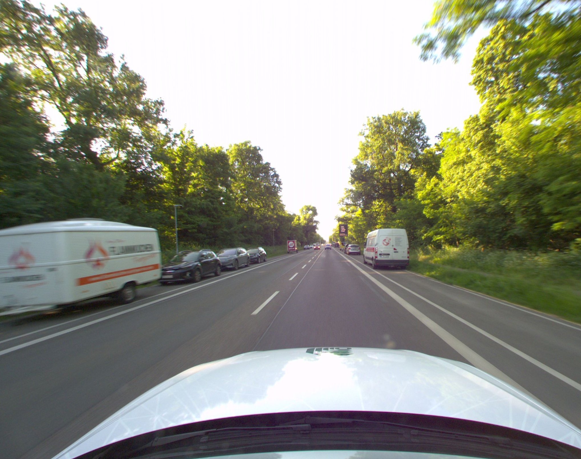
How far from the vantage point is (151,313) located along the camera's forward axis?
23.8ft

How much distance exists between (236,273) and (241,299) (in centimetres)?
919

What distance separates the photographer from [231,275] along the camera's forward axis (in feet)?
52.4

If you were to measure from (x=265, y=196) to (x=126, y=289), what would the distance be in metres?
56.5

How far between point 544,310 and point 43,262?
38.0 feet

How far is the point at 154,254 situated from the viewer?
10.2 metres

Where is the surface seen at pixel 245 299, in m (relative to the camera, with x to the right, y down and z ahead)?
(-1.23, 1.98, 8.09)

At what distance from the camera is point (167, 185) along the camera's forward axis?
35961 millimetres

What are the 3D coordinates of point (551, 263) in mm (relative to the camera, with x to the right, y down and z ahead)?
(10918, 1399, 10292)

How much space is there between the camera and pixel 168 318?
6.52m

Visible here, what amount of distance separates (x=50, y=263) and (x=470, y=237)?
2175 cm

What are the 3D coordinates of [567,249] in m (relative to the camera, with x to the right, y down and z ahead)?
(12.03, 0.86, 10.64)

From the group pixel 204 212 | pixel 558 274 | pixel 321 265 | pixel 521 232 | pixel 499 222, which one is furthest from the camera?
pixel 204 212

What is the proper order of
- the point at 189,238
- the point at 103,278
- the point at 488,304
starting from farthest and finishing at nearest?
the point at 189,238 > the point at 103,278 > the point at 488,304

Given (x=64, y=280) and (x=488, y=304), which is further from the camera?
(x=64, y=280)

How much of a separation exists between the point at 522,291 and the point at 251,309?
7397 mm

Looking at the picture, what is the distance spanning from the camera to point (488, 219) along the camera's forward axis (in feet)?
50.7

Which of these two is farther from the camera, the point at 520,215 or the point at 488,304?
the point at 520,215

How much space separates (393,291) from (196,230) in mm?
29810

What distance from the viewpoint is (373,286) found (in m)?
9.42

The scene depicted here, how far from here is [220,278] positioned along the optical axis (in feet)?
49.5

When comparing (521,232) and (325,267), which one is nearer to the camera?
(521,232)

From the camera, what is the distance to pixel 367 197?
158 feet
